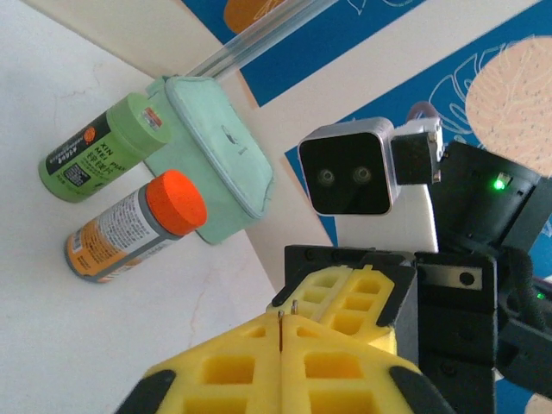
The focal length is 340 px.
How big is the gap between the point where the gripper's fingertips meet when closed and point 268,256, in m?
0.608

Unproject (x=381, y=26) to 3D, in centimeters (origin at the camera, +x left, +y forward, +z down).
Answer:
(-20.1, 64.4, -34.2)

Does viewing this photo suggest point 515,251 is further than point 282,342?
Yes

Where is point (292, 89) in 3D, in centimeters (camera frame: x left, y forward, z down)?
(-3.3, 69.6, -23.8)

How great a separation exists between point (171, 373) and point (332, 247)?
0.129 metres

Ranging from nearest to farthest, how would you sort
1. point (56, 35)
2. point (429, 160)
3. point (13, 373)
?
1. point (429, 160)
2. point (13, 373)
3. point (56, 35)

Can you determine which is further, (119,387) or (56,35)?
(56,35)

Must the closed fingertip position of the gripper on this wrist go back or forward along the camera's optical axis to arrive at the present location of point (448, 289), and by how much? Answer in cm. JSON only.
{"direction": "forward", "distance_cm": 6.2}

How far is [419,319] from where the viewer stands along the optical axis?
0.523ft

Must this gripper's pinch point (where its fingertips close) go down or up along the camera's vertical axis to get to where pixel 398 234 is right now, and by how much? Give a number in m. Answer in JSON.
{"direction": "up", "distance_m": 0.020}

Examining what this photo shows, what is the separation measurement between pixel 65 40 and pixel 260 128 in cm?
37.2

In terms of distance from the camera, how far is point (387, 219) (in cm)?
17.1

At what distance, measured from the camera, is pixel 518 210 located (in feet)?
0.685

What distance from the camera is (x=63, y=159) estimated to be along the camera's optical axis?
0.283 metres

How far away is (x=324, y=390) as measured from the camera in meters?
0.058

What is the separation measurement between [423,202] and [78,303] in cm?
26.0

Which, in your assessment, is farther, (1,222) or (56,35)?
(56,35)

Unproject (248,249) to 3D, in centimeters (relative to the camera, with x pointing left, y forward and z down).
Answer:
(5.1, 61.9, 8.2)

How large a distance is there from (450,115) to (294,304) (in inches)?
24.04

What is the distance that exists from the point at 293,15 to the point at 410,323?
67.6 centimetres

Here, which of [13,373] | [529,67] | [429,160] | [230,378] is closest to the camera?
[230,378]

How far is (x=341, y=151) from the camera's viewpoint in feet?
0.507

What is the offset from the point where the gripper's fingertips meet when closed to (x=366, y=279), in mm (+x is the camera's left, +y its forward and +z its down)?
(-35, 44, -5)

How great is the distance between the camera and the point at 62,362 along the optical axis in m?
0.231

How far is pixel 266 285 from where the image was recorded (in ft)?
1.992

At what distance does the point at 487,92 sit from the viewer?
23.57 inches

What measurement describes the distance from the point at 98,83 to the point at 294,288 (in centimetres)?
43.7
